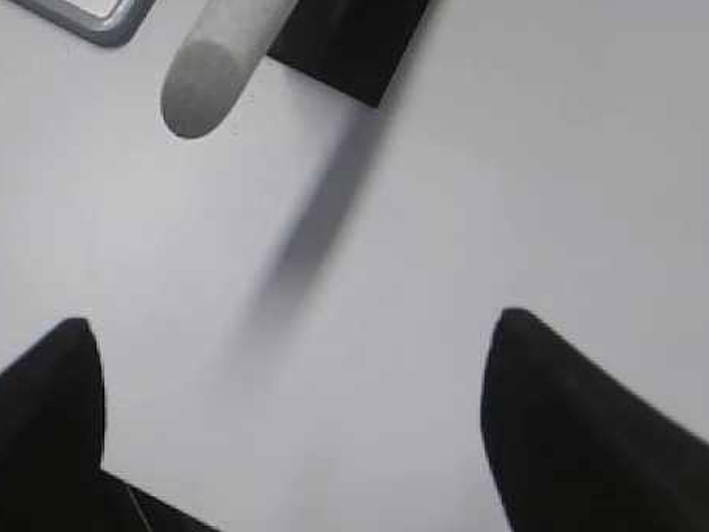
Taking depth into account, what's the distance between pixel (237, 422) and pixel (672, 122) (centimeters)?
23.2 cm
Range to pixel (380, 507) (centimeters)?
30.8 cm
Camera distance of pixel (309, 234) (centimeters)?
32.1 cm
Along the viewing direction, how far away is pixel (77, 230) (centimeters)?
30.7 cm
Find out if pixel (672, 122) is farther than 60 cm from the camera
no
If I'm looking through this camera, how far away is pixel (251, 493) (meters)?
0.302 m
